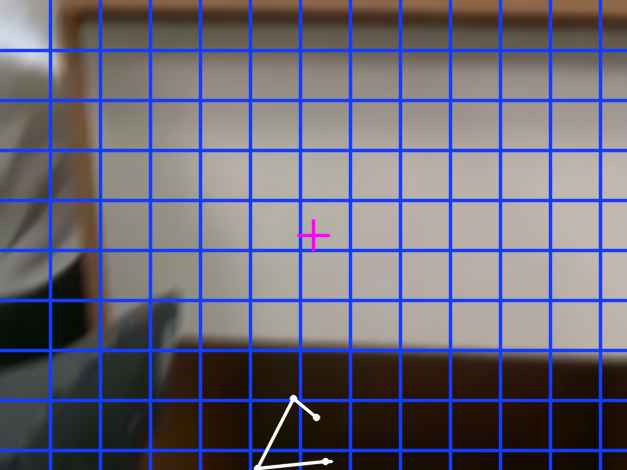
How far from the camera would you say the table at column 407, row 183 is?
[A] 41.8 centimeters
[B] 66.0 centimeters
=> A
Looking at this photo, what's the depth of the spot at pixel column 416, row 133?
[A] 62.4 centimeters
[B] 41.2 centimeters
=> B
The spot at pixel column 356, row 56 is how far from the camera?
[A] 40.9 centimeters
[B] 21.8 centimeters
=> A
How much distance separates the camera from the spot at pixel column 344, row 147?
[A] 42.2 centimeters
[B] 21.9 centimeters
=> A
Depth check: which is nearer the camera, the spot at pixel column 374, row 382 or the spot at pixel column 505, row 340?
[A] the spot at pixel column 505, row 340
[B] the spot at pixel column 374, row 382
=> A
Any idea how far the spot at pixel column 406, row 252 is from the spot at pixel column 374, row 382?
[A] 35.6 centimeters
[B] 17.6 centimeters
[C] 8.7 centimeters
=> A
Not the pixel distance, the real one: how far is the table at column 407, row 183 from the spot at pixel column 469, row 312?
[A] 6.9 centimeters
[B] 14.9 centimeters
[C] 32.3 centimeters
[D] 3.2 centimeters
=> A
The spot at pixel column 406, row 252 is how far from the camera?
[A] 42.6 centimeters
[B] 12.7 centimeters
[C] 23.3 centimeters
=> A
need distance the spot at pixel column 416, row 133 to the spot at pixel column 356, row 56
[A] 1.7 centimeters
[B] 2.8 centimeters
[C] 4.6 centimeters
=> C
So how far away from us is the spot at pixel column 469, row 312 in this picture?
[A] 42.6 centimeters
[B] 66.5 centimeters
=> A
